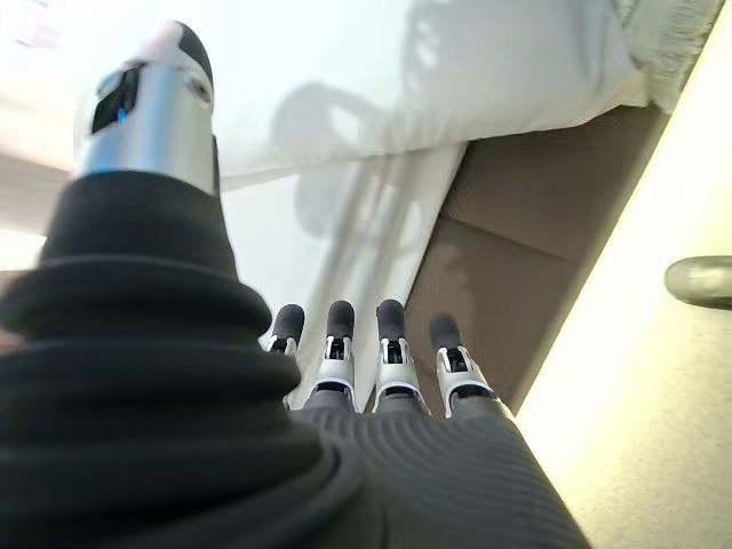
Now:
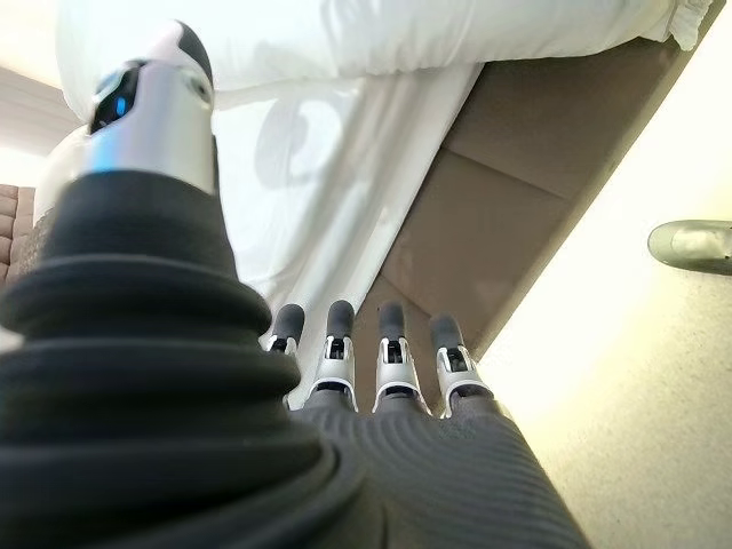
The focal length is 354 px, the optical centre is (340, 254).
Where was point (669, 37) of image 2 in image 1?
[650, 101]
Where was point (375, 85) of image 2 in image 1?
[367, 168]
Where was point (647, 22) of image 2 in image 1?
[628, 91]
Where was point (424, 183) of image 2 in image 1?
[428, 246]
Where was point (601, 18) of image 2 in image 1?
[577, 94]
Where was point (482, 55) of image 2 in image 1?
[468, 132]
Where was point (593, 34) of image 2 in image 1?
[572, 107]
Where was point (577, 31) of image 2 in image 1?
[556, 107]
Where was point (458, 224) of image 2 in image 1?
[466, 286]
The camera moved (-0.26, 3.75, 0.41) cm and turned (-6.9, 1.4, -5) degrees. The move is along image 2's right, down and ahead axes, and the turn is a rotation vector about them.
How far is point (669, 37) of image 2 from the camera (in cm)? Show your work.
Same point in image 1: (650, 101)
Lens distortion: too large to triangulate
Estimated depth ≈ 35.3 cm
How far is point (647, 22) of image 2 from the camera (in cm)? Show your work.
Same point in image 1: (628, 91)
Lens distortion: too large to triangulate
Estimated depth ≈ 32.8 cm
